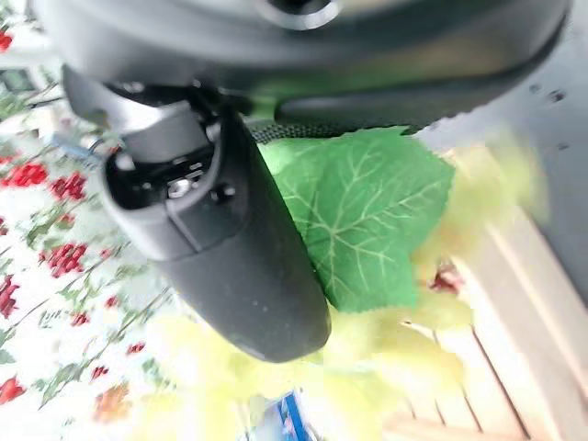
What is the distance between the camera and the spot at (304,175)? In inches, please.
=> 3 in.
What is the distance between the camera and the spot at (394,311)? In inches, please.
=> 4 in.
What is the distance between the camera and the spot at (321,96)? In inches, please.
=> 2 in.
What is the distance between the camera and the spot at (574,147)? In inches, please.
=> 9 in.
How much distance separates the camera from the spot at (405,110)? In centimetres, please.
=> 6 cm.
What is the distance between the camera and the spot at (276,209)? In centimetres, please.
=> 6 cm.
